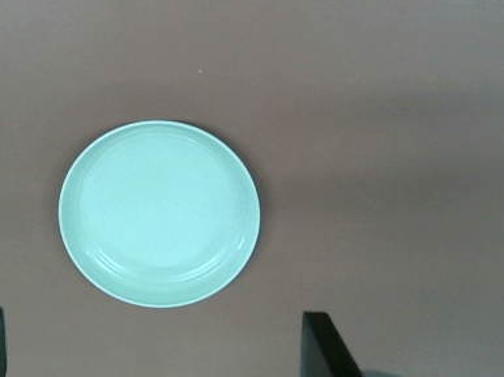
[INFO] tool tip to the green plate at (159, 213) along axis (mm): 351
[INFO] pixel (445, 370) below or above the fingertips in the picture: below
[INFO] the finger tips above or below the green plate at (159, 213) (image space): below
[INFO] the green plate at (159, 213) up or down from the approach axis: down
